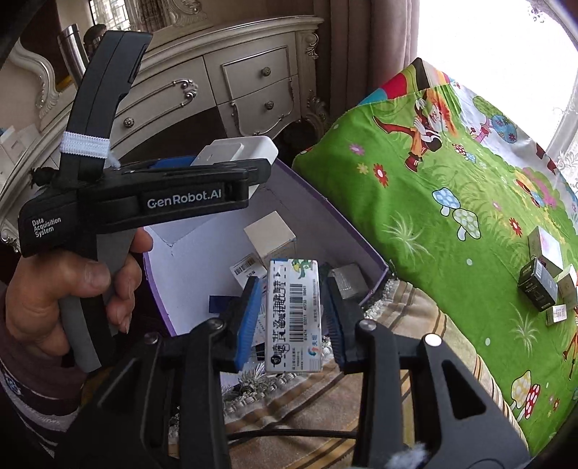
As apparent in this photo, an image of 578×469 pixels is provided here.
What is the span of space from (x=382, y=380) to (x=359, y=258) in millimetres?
231

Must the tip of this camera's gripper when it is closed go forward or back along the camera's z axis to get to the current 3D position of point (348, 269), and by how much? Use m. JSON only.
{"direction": "forward", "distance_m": 0.152}

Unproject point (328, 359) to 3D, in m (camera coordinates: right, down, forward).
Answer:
(0.027, 0.102, 0.144)

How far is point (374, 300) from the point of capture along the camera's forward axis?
205 mm

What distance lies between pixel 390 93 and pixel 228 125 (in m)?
0.424

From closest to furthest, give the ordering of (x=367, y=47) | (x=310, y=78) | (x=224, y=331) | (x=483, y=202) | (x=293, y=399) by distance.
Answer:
1. (x=224, y=331)
2. (x=293, y=399)
3. (x=483, y=202)
4. (x=367, y=47)
5. (x=310, y=78)

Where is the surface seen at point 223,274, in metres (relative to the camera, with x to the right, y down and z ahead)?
(-0.114, 0.083, 0.350)

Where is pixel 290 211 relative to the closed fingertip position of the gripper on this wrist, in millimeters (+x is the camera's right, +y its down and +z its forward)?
(-5, -59, 277)

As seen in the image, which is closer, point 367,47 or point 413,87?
point 413,87

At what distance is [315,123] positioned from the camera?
735mm

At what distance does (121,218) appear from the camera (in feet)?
0.224

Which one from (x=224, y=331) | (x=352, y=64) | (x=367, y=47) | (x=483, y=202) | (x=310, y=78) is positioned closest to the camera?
(x=224, y=331)

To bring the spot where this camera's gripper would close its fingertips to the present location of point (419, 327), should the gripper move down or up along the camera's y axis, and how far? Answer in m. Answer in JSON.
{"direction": "down", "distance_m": 0.052}

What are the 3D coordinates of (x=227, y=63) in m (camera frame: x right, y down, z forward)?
(-0.157, -0.385, 0.413)

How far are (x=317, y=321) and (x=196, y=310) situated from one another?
275mm

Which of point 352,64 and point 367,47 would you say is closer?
point 367,47

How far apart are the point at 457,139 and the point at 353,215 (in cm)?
35.6

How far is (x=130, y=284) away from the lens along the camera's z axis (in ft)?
0.368

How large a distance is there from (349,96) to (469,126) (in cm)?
38.7

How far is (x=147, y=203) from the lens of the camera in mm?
74

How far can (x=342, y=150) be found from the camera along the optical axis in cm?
29.9

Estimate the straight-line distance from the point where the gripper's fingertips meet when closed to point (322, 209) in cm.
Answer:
17.7

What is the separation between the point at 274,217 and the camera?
292 mm

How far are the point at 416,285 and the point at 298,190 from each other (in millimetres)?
211

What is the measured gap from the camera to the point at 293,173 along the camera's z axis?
1.035 feet

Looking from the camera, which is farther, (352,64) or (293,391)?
(352,64)

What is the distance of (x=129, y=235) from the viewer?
0.111 metres
